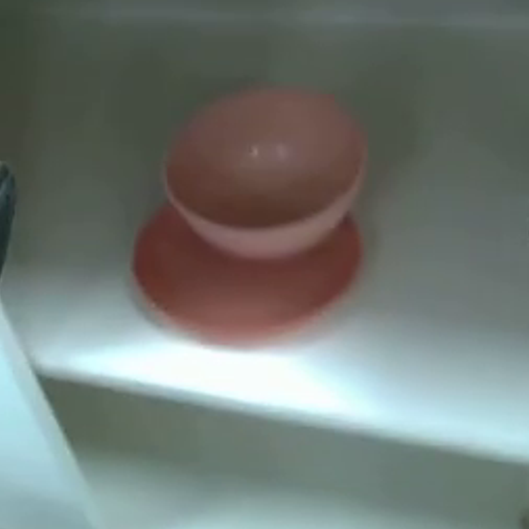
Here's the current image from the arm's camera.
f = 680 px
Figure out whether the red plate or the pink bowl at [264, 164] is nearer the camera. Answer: the red plate
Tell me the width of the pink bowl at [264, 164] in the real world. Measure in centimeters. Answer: approximately 14.0 centimeters
